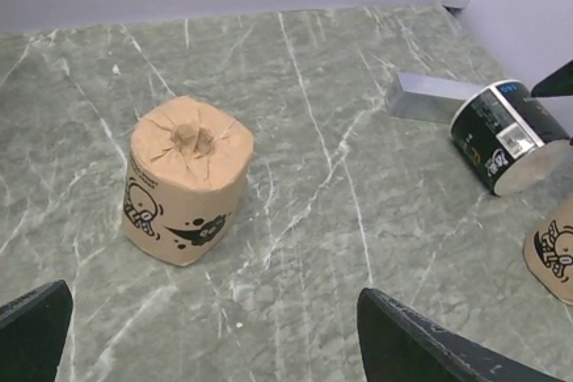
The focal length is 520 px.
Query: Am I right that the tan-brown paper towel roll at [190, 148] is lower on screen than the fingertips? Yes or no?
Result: No.
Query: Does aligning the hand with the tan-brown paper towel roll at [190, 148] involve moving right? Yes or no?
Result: No
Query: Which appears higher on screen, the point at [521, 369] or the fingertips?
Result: In the image, the fingertips appear higher than the point at [521, 369].
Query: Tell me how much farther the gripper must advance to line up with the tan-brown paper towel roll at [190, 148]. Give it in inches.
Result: It's 10.0 in.
